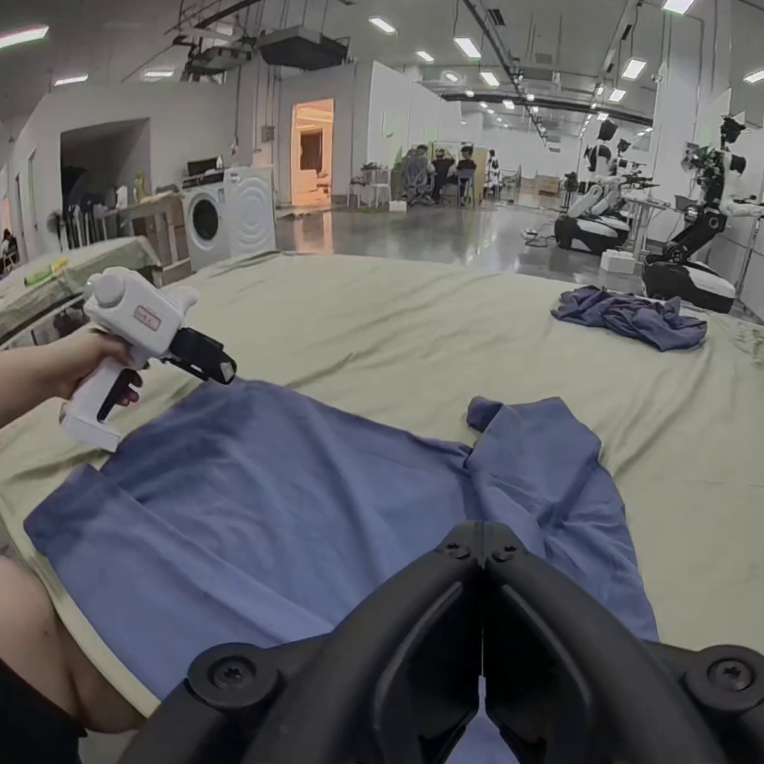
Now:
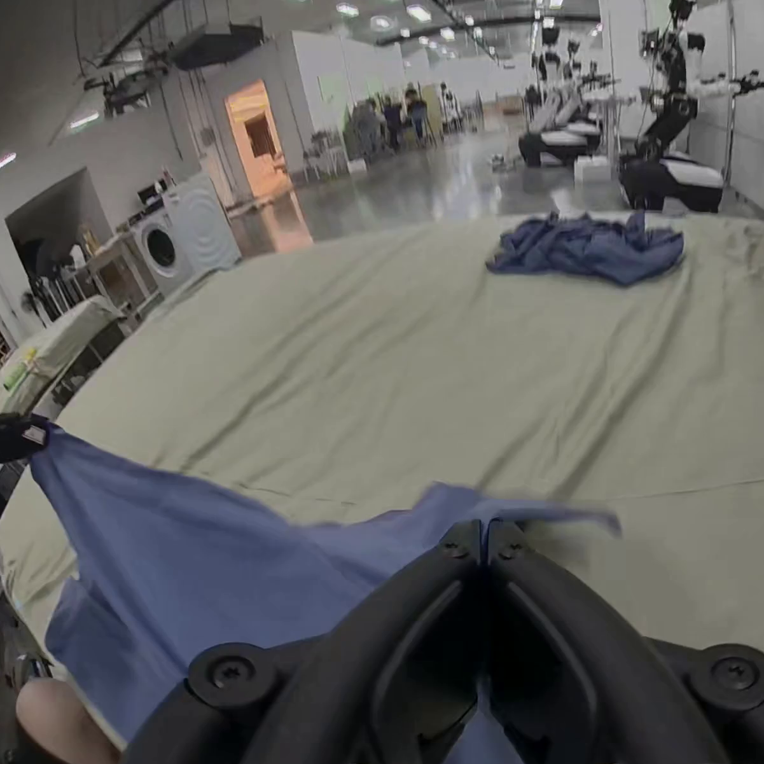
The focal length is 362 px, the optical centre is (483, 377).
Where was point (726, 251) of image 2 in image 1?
[737, 343]
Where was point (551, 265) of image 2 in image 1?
[604, 323]
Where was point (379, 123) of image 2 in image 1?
[427, 171]
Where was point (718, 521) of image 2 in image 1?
[737, 504]
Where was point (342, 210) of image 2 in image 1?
[371, 242]
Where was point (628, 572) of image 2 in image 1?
[680, 523]
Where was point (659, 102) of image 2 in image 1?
[693, 213]
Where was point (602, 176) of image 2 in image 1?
[625, 269]
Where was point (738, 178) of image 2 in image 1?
[748, 293]
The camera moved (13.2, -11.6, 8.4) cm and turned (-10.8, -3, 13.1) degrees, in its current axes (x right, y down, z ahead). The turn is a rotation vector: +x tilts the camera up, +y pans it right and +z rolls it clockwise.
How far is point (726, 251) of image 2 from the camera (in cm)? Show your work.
In image 1: (737, 343)
Lens distortion: too large to triangulate
Depth by eye: about 62.5 cm
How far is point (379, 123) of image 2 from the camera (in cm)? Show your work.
In image 1: (427, 171)
Lens distortion: too large to triangulate
Depth by eye: about 540.2 cm
